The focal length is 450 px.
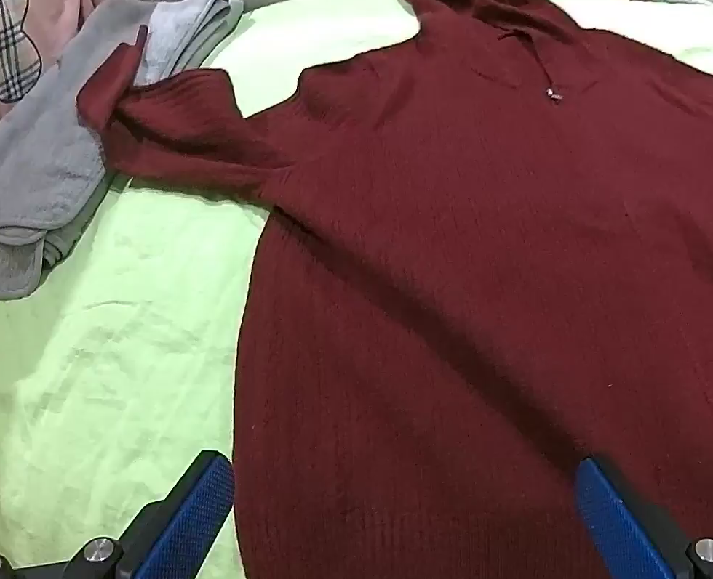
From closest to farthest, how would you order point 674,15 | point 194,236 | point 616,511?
point 616,511, point 194,236, point 674,15

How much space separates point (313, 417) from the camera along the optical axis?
237 mm

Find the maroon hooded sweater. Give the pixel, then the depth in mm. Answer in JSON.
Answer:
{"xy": [558, 293], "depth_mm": 244}

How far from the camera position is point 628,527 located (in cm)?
7.1

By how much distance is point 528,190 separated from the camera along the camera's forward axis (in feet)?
0.966

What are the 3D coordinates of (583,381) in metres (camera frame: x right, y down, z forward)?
(0.118, 0.047, 0.211)

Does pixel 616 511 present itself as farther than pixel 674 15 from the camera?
No

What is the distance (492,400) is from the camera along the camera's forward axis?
219mm

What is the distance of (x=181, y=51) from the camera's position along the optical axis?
1.550 feet

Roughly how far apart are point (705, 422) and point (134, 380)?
0.356 metres

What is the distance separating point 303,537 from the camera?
0.646ft

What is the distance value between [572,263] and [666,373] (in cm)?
8.9

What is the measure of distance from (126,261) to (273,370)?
19.8cm

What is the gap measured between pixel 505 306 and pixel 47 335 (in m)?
0.367

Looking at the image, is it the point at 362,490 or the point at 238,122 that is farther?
the point at 238,122

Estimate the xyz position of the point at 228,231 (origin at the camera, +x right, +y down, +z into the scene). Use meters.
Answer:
(-0.103, -0.048, 0.350)

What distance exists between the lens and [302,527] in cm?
20.0

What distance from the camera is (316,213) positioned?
0.315 m

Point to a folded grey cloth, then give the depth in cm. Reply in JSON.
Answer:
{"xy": [42, 169], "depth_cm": 39.7}

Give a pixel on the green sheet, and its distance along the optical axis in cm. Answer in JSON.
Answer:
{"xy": [71, 366], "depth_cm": 30.2}
